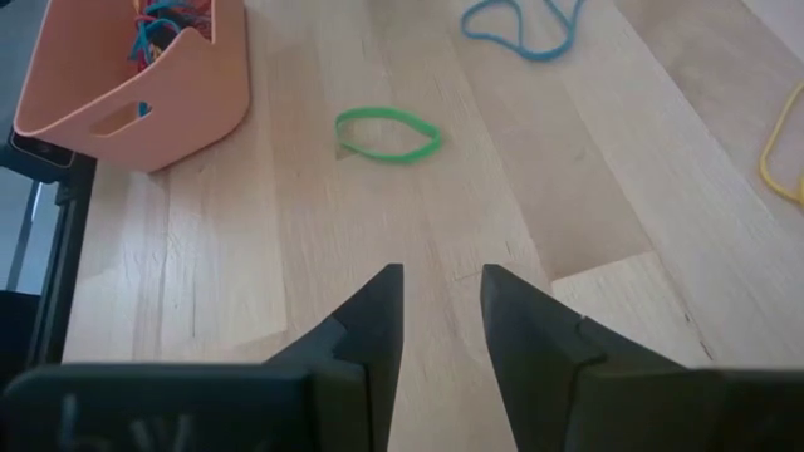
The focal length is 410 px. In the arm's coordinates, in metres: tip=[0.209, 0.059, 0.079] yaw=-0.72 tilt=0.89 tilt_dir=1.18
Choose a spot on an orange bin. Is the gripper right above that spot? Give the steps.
Orange bin: pixel (88, 50)
Spot straight below the gripper: (496, 349)
Error right in the picture ~ -0.305 m
Error up in the picture ~ 0.250 m
Picture right, in the arm's axes = (cos(yaw), sin(yaw)) = (cos(-0.72), sin(-0.72)) = (0.752, -0.659)
Picture up, in the arm's axes = (-sin(yaw), cos(yaw)) = (0.659, 0.752)
Move = error right * picture right + error up * picture up = -0.305 * (0.752, -0.659) + 0.250 * (0.659, 0.752) = (-0.065, 0.389) m
Target = tip + move = (0.209, 0.059) + (-0.065, 0.389) = (0.144, 0.448) m
Distance to move = sqrt((-0.065)**2 + 0.389**2) = 0.394 m
Lined up (within 0.02 m)? 0.394 >= 0.02, so no
